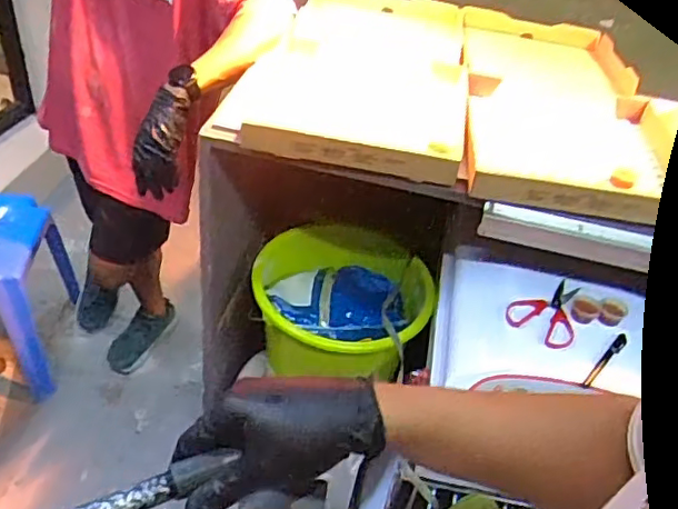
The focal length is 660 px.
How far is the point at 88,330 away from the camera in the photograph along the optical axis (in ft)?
6.82

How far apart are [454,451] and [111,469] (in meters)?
1.51

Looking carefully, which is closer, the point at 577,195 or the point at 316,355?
the point at 577,195

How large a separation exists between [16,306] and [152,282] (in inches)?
14.44

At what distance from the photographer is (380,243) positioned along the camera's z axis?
139.4 cm

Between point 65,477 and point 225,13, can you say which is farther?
point 65,477

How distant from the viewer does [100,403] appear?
1850 mm

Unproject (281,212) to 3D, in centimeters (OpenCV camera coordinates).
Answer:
(-11.5, -8.4, 132.8)

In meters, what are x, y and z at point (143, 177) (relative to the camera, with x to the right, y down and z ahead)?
(-0.326, -0.129, 1.106)

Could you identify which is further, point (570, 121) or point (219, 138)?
point (570, 121)

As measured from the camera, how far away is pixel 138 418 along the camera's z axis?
6.027 ft

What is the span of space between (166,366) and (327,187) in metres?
0.96

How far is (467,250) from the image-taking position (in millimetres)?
1148

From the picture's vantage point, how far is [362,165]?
0.92 meters

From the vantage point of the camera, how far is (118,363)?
193.1cm

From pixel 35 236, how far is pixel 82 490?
2.270 feet

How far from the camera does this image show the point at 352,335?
1.16 m

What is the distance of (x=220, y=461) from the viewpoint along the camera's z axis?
46.2 cm

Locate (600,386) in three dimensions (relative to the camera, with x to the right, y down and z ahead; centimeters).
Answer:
(36.6, 18.4, 92.6)

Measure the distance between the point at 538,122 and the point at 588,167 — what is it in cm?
19.8

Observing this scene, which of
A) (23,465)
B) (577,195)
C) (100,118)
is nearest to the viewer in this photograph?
(577,195)

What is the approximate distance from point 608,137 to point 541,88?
0.25 meters

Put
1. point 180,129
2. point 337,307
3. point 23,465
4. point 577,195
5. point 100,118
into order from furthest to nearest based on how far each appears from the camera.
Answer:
point 23,465, point 100,118, point 337,307, point 180,129, point 577,195
